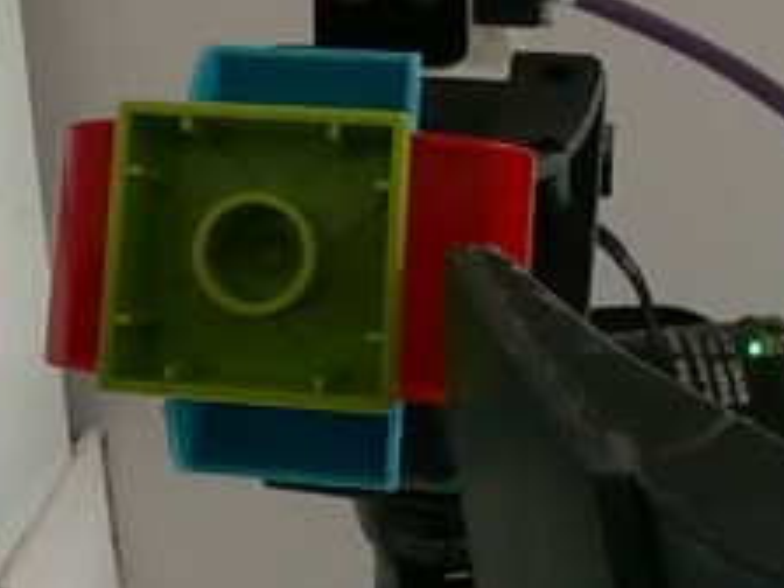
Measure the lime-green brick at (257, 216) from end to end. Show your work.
Actual size: about 3.3 cm
Edge pixels: (246, 399), (264, 106)
Size in the image = sqrt((264 - 246)^2 + (399 - 106)^2) = 294 px
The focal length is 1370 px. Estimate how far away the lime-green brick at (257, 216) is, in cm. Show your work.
Distance from the camera = focal length * actual size / size in the image = 1370 * 3.3 / 294 = 15.4 cm
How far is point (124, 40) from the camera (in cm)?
73.6
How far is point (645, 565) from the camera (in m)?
0.073
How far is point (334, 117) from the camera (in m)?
0.155
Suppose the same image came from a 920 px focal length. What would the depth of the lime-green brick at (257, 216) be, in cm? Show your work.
Distance from the camera = focal length * actual size / size in the image = 920 * 3.3 / 294 = 10.3 cm
